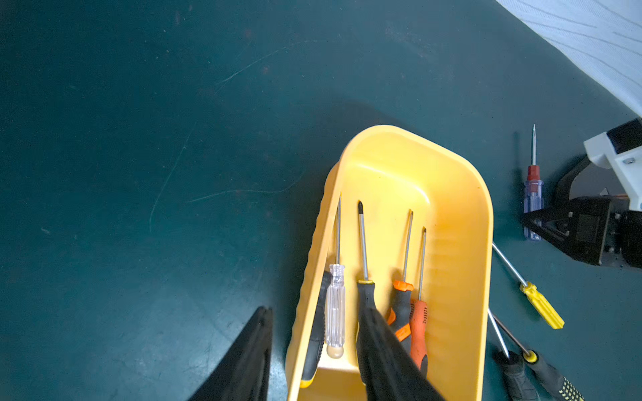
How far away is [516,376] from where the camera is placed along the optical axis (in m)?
0.26

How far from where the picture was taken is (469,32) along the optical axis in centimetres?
33.5

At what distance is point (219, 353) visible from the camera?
0.18 metres

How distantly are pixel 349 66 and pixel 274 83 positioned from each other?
92 mm

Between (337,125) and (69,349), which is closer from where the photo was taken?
(69,349)

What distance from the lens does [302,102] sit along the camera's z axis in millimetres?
234

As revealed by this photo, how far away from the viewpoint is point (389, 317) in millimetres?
227

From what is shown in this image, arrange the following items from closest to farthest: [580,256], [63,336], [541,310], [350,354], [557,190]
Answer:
[63,336] → [350,354] → [580,256] → [541,310] → [557,190]

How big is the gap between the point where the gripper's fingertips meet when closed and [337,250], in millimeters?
126

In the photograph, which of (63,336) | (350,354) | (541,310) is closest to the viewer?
(63,336)

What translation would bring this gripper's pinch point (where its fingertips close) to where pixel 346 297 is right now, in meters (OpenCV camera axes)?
(0.027, 0.043, 0.126)

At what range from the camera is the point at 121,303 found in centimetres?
16.8

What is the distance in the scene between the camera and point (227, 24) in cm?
22.0

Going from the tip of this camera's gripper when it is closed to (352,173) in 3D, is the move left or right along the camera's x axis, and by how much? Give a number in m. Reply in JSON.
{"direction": "right", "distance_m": 0.036}

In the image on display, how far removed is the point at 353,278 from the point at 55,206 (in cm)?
24.5

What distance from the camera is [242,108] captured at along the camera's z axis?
0.21m

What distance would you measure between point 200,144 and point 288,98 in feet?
0.31

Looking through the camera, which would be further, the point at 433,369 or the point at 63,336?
the point at 433,369

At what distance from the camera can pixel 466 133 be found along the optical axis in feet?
1.00

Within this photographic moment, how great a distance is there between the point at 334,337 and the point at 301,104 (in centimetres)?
21.2

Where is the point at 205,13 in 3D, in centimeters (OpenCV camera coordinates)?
(-10.8, -16.3, 21.4)

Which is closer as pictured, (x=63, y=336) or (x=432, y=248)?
(x=63, y=336)

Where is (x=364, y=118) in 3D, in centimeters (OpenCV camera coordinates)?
(5.2, -8.3, 25.6)

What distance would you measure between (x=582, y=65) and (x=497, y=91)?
0.28 m

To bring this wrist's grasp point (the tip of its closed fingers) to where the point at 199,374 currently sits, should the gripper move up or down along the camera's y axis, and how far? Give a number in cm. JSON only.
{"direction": "down", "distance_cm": 8.2}

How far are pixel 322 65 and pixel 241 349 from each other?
0.25m

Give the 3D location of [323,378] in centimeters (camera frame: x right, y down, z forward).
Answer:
(0.5, 15.5, 20.3)
